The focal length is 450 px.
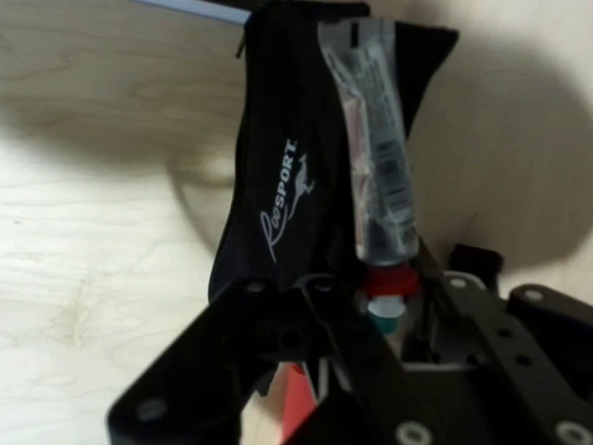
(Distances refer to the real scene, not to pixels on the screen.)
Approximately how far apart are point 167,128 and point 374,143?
0.204 m

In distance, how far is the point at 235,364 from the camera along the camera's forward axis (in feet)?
0.318

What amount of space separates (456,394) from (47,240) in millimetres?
294

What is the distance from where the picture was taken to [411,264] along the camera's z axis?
0.151m

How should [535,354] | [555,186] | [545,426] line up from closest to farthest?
[545,426], [535,354], [555,186]

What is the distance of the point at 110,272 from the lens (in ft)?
1.052

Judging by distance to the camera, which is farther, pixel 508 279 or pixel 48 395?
pixel 48 395

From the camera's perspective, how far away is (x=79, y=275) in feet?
1.039

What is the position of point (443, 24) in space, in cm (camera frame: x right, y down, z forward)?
(7.9, -10.6, 24.2)

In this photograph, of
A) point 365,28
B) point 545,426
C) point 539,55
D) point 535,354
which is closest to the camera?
point 545,426

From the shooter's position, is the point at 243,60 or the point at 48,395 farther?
the point at 48,395

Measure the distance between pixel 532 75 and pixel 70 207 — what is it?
0.985ft

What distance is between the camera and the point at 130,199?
1.013 feet

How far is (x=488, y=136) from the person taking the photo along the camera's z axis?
26.9 cm

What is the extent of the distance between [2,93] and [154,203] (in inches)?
4.25

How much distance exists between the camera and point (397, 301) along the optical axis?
143 millimetres

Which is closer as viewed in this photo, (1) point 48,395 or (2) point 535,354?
(2) point 535,354

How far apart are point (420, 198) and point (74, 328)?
257 millimetres

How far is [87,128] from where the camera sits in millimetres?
290

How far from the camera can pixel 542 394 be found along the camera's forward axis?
78 millimetres

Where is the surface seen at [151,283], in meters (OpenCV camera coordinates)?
(-0.105, 0.044, 0.329)

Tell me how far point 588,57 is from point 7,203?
370 millimetres

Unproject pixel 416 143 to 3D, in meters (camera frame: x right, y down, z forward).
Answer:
(0.069, -0.045, 0.260)
